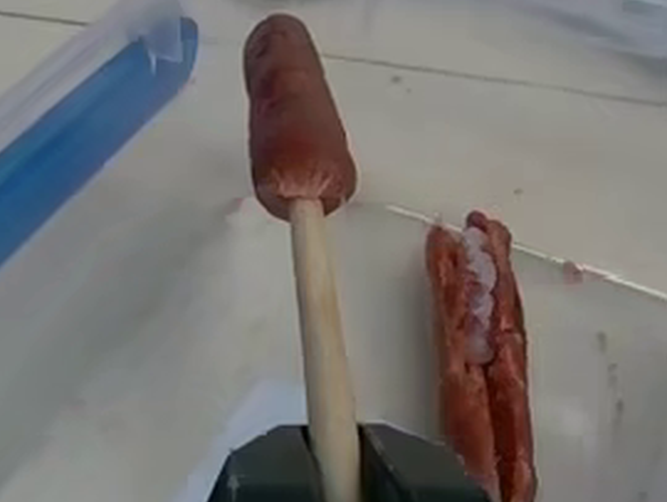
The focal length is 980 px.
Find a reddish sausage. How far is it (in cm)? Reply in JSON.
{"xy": [297, 114], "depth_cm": 16.0}
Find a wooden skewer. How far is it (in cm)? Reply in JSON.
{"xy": [327, 332], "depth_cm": 11.1}
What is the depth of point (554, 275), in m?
0.23
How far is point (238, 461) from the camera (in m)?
0.08
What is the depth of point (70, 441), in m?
0.19
